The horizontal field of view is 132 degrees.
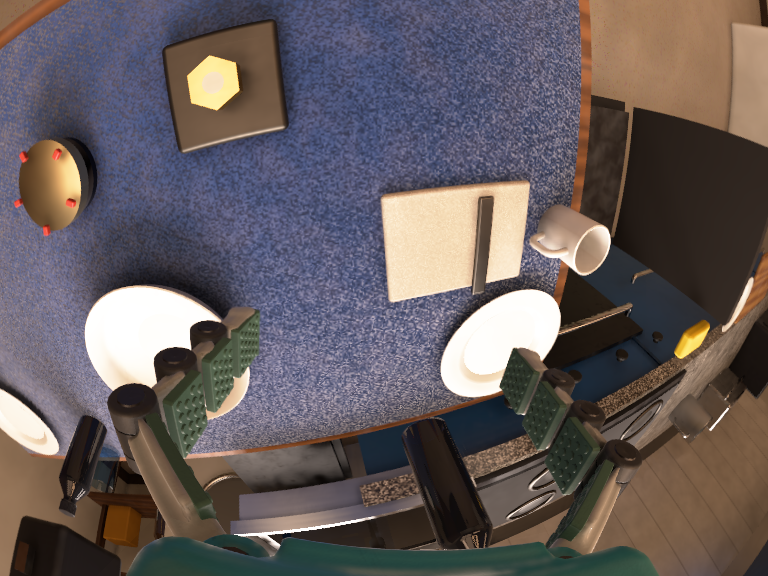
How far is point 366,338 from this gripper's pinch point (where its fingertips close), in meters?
0.376

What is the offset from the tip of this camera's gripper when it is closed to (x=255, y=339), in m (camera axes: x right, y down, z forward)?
(-0.058, -0.006, -0.008)

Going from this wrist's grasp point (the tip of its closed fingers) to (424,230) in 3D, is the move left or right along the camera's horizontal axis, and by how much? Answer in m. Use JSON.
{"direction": "right", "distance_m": 0.052}

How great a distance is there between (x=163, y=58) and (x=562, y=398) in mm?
431

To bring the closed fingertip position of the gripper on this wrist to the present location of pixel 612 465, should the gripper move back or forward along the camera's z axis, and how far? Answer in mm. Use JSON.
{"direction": "back", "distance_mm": 75}

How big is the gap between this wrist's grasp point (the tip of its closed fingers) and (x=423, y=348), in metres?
0.425

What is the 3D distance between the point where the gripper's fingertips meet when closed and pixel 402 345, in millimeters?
404

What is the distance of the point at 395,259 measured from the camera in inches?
17.44

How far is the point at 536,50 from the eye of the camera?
337 mm

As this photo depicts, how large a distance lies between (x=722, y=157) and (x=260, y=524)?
1306 mm

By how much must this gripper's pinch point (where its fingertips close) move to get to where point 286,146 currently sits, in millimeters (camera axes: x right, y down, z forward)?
(-112, -190, 199)

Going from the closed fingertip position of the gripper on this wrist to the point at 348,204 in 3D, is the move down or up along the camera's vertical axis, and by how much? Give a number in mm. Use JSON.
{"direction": "up", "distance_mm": 132}

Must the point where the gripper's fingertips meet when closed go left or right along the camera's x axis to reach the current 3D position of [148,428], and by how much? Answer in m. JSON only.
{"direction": "left", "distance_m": 0.057}

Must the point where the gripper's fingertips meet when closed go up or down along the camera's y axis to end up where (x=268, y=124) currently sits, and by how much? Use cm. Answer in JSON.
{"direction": "up", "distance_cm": 20.2}

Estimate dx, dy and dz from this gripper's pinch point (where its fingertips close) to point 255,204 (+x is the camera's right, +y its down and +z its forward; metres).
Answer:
(-0.155, -0.129, 0.224)

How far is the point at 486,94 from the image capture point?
36.1cm

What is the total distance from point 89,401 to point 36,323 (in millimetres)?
195

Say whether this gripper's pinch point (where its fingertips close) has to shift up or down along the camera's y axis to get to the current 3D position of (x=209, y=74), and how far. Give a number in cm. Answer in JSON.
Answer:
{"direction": "up", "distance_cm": 22.6}

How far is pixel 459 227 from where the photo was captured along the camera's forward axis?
44.0 centimetres

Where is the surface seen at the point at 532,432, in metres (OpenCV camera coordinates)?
(0.058, 0.057, 0.114)
